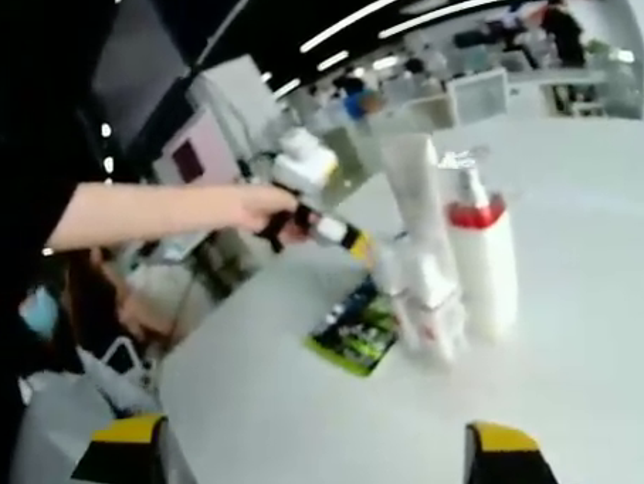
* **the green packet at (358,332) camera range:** 321 millimeters
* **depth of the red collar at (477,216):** 191 millimeters
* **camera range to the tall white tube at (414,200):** 228 millimeters
